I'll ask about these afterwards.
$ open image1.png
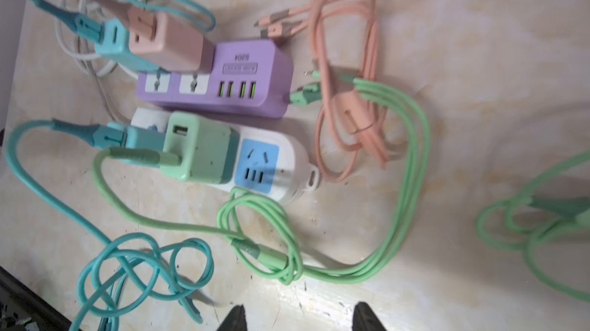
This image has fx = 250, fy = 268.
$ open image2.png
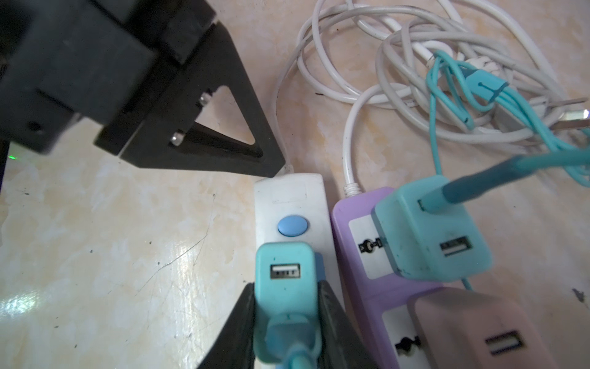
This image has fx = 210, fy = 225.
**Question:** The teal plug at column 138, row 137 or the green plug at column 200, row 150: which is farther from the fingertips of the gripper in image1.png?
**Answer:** teal plug

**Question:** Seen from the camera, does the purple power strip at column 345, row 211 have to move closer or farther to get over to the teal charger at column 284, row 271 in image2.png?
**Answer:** closer

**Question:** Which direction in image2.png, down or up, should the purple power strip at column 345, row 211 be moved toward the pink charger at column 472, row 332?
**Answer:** down

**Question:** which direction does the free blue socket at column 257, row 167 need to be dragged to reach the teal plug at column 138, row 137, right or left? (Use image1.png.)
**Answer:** left

